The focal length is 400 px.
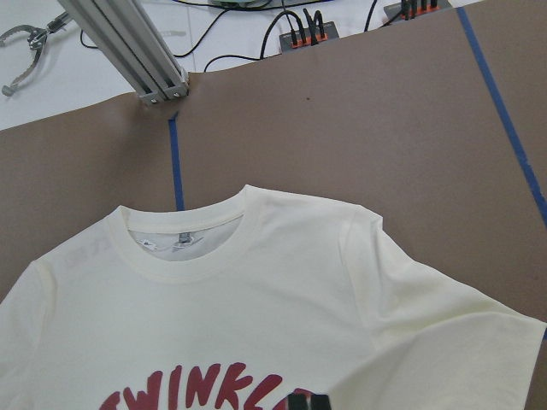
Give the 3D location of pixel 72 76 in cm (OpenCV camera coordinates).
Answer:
(-37.9, -23.9, 73.9)

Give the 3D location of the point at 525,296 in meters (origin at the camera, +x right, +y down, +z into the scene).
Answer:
(0.248, 0.092, 0.391)

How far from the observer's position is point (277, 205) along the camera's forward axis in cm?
46.9

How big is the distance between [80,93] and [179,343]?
0.519m

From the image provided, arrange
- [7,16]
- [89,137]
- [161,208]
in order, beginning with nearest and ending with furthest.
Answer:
1. [161,208]
2. [89,137]
3. [7,16]

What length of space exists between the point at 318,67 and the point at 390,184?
0.189 metres

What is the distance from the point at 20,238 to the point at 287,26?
1.716 ft

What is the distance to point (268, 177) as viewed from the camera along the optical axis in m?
0.485

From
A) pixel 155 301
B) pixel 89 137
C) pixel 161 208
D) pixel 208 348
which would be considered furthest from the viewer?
pixel 89 137

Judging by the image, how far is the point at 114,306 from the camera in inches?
18.38

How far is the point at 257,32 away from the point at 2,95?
50.7 cm

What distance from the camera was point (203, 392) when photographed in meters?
0.415

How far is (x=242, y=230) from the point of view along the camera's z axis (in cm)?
46.8

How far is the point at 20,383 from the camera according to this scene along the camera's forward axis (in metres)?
0.455

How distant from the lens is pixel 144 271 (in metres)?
0.474

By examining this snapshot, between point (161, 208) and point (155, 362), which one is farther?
point (161, 208)

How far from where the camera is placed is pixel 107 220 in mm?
504

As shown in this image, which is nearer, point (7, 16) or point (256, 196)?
point (256, 196)

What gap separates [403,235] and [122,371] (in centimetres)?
34.6

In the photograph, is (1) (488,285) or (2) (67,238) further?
(2) (67,238)

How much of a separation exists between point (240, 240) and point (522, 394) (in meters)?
0.308

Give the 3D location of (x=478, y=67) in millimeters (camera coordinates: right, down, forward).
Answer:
(247, -166, 479)

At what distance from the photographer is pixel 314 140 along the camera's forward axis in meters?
0.488
